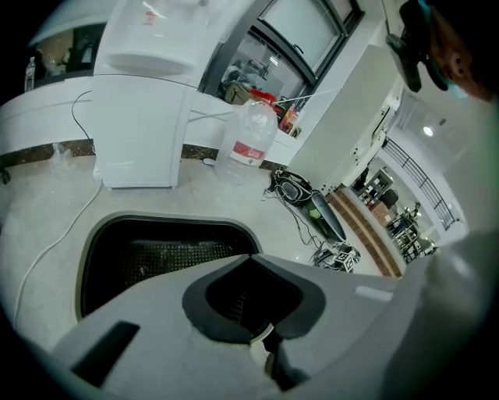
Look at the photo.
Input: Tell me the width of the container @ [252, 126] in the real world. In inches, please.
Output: Looks like 9.4 in.
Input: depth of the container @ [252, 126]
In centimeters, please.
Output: Approximately 49.3 cm.
